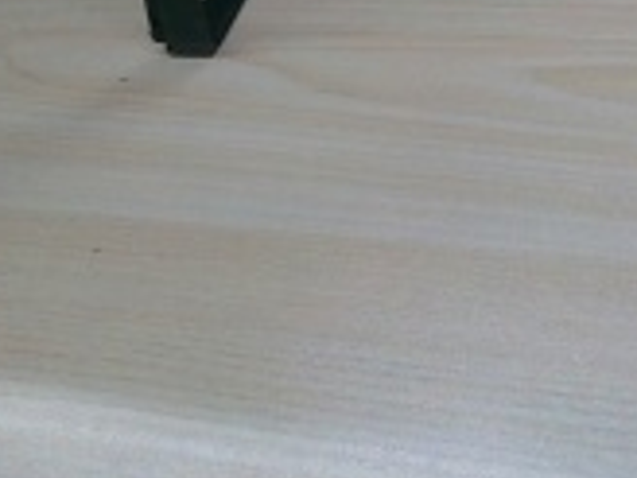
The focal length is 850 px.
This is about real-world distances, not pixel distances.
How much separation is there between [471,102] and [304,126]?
4.2 cm

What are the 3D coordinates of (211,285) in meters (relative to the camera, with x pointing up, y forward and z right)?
(-0.009, 0.174, -0.022)

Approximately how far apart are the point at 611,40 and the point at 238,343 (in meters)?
0.136

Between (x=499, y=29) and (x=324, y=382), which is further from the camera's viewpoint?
(x=499, y=29)

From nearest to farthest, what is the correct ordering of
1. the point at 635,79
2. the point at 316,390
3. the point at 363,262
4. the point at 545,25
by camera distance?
the point at 316,390, the point at 363,262, the point at 635,79, the point at 545,25

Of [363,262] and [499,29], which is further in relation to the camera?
[499,29]

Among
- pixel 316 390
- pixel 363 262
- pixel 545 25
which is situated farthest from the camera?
pixel 545 25

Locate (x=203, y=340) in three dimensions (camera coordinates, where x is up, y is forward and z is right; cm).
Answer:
(-1.9, 16.5, -2.2)

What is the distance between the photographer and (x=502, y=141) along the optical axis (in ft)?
0.659

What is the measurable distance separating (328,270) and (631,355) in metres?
0.059

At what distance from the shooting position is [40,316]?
0.171m

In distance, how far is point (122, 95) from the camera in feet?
0.742

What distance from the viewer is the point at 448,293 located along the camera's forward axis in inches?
6.64

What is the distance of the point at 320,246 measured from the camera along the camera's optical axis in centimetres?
18.0

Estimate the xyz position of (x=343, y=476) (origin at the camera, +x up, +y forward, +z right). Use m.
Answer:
(-0.038, 0.143, 0.004)

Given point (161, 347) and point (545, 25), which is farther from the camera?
point (545, 25)

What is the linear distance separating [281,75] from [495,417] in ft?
0.379

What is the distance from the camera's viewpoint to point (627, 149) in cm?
19.5

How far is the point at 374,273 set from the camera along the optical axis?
0.570 ft

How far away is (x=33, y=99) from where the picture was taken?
229 mm

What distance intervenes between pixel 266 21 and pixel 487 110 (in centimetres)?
7.7

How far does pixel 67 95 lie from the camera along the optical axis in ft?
0.749

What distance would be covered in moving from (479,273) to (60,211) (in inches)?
3.76
